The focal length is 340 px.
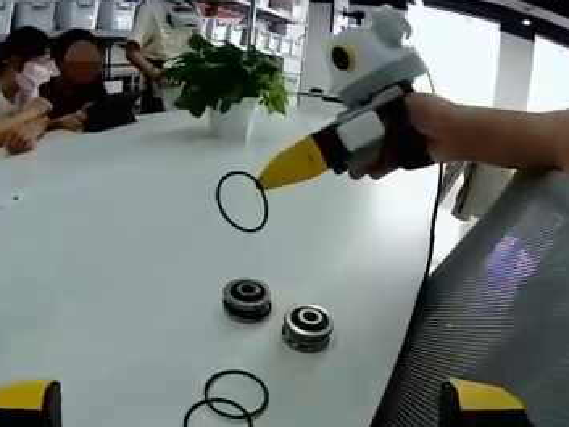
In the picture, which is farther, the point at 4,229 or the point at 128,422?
the point at 4,229

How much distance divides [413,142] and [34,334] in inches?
14.16

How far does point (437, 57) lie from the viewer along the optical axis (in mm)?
4801

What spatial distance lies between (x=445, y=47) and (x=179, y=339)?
235.01 inches

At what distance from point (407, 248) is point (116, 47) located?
10.126 feet

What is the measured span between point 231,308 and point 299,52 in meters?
5.067

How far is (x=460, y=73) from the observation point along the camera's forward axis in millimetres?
4702

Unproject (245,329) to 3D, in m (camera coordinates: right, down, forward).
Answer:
(-0.031, 0.096, 0.268)

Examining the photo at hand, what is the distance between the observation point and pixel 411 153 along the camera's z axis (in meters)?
0.286

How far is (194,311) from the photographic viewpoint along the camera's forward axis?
0.280 m

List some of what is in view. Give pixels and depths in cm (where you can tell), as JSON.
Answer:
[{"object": "loose rings", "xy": [221, 410]}, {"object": "potted plant", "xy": [224, 79], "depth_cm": 87.2}]

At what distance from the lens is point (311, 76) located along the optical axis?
17.733ft

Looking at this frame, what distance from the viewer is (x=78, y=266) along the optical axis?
309 mm

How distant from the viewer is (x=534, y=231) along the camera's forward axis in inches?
9.53

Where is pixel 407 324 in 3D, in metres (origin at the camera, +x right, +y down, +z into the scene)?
(0.116, 0.103, 0.293)

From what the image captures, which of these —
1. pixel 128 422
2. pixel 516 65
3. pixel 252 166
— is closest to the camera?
pixel 128 422

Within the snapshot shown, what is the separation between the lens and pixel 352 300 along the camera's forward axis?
323mm

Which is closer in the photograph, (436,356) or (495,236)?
(436,356)
